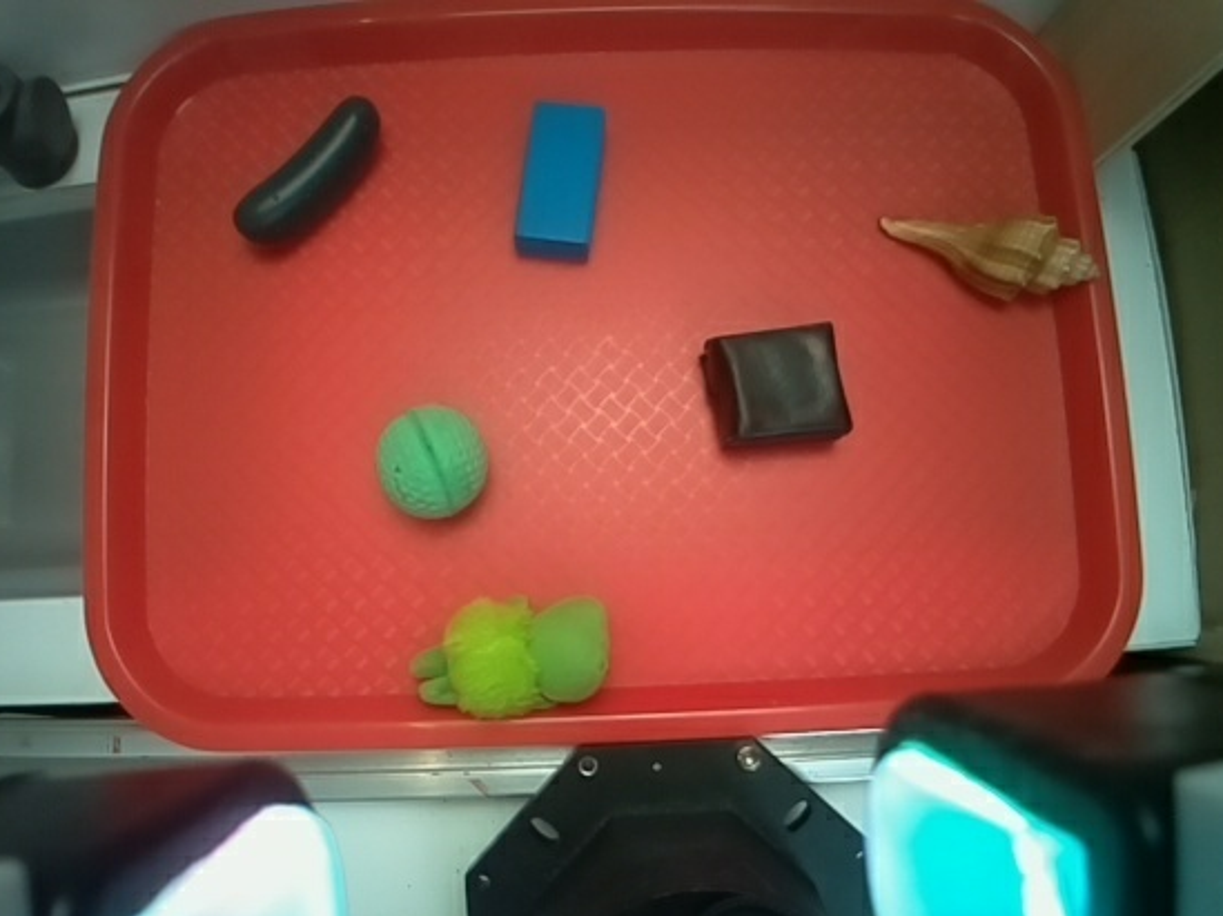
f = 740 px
How long is the blue block from one end to the other?
A: 6cm
B: 3cm
C: 12cm
D: 2cm
A: 6cm
Need depth of the tray from the camera.
A: 29cm
B: 7cm
C: 11cm
D: 18cm
A: 29cm
Do you know how wide the blue block is?
A: 6cm
B: 3cm
C: 12cm
B: 3cm
So how far is the tray located at column 607, row 605 from the blue block located at column 562, row 181?
A: 8cm
B: 17cm
B: 17cm
